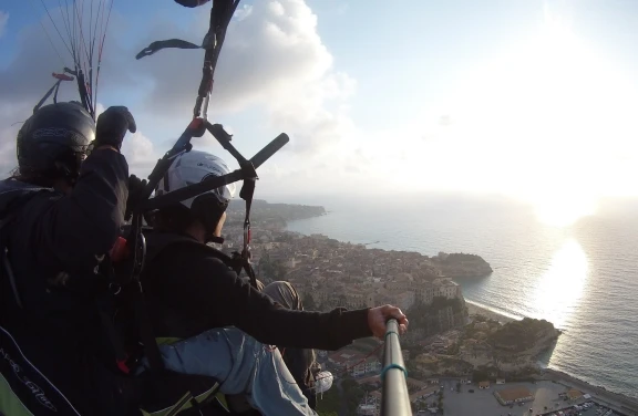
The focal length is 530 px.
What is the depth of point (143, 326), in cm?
141.7
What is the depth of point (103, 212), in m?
1.231
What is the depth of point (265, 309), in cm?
144.7
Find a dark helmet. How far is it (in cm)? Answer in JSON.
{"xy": [54, 141], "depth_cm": 152.8}
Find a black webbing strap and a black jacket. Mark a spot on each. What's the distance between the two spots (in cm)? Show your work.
Black webbing strap: pixel (141, 300), depth ≈ 141.1 cm
Black jacket: pixel (230, 300), depth ≈ 144.8 cm
Gap in the image plane ≈ 23.3 cm
Depth gap = 144.8 − 141.1 = 3.7 cm
Total distance = √(gap in the image plane² + depth gap²) = √(23.3² + 3.7²) = 23.6 cm
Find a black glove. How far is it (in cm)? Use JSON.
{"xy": [134, 195], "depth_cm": 144.8}
